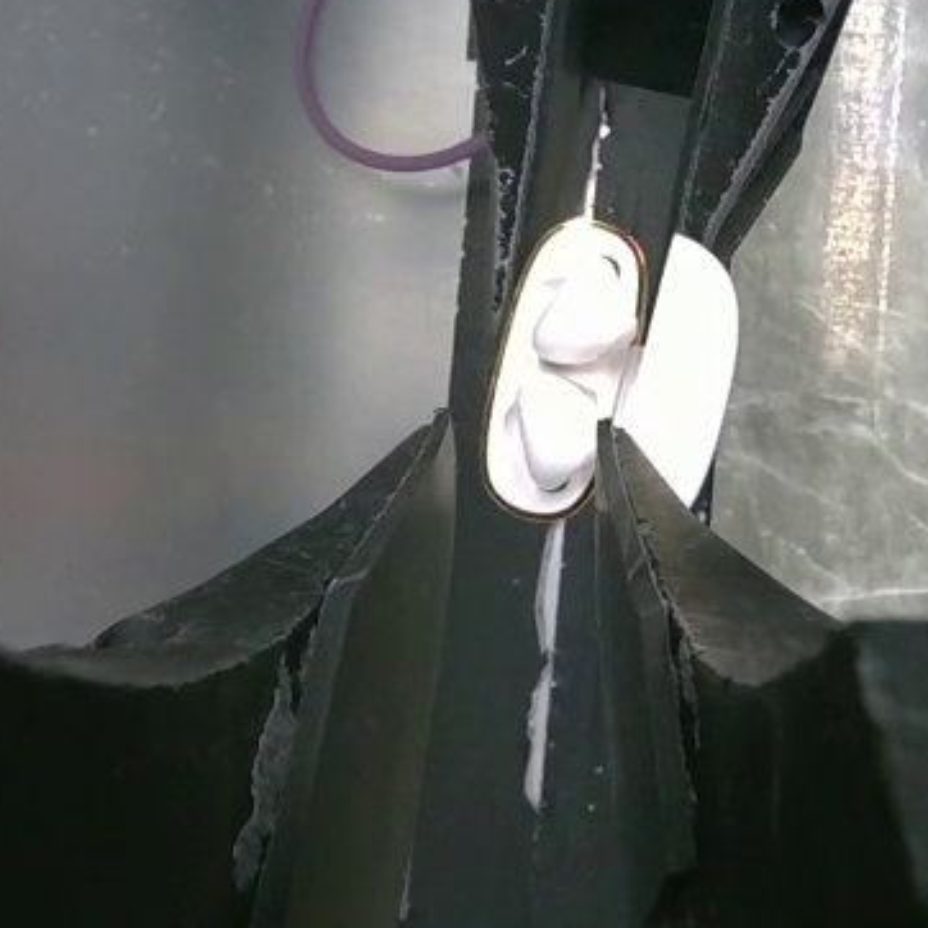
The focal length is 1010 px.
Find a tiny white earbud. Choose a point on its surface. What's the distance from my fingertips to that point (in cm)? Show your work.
Where the fingertips would meet: at (518, 453), depth ≈ 14.9 cm
Tiny white earbud: at (590, 319), depth ≈ 16.6 cm
Forward = object depth − fingertip depth = 16.6 − 14.9 = 1.7 cm
Right of the fingertips ≈ 1.1 cm
Down from the fingertips ≈ -2.0 cm
Distance = √(forward² + right² + down²) = √(1.7² + 1.1² + (-2.0)²) = 2.8 cm
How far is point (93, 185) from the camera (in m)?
0.468
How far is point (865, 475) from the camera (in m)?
0.437
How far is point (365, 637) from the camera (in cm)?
8.7
